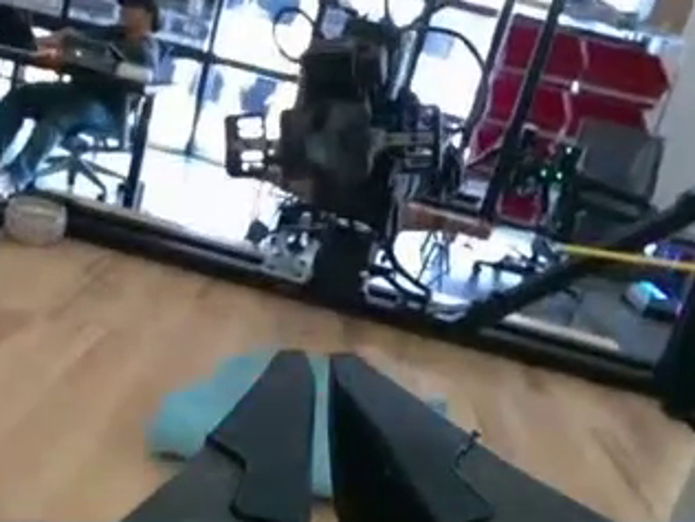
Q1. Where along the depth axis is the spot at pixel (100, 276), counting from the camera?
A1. approx. 66.6 centimeters

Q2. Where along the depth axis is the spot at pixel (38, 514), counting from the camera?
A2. approx. 33.4 centimeters

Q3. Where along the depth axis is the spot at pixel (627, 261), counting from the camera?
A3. approx. 72.5 centimeters

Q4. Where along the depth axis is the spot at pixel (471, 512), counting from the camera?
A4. approx. 6.2 centimeters

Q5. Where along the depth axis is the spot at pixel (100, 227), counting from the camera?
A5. approx. 76.1 centimeters

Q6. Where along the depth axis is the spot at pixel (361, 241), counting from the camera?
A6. approx. 74.8 centimeters

